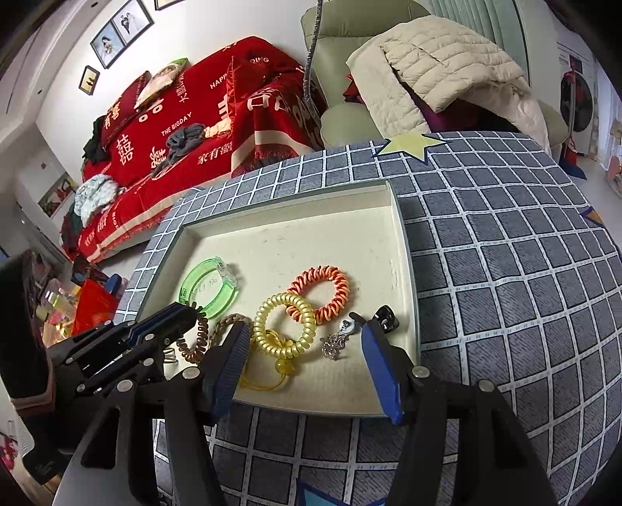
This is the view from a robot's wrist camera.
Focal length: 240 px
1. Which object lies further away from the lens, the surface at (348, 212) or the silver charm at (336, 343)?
the surface at (348, 212)
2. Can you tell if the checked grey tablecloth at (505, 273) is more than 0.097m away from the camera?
yep
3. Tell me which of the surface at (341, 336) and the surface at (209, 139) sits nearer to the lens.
the surface at (341, 336)
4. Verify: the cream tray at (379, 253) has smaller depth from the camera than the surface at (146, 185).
yep
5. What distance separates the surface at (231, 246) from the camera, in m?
~0.297m
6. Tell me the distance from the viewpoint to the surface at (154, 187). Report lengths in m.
~1.101m
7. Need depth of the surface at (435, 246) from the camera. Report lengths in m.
~0.198m
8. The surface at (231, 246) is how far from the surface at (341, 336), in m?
~0.188m
